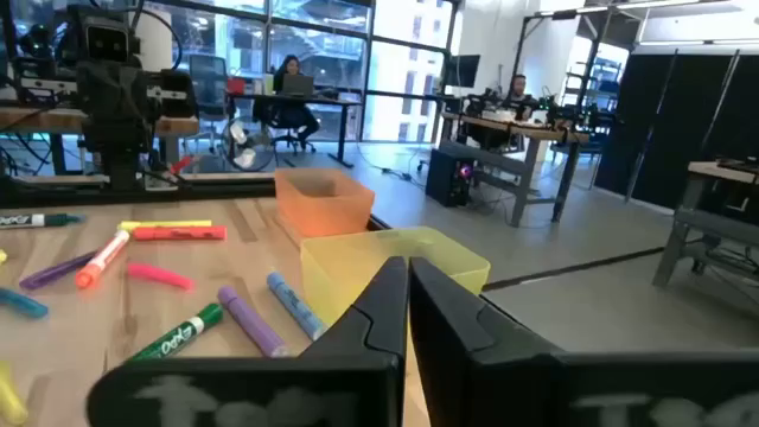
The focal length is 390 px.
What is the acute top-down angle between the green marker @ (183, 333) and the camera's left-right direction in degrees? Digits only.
68

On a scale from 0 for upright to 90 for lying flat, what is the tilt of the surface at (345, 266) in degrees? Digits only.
5

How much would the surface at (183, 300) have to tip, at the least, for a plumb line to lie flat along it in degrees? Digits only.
90

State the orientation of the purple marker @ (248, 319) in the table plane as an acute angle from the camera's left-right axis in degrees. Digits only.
45

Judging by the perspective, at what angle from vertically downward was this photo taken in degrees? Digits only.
70

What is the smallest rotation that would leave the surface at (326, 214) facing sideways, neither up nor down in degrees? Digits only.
5

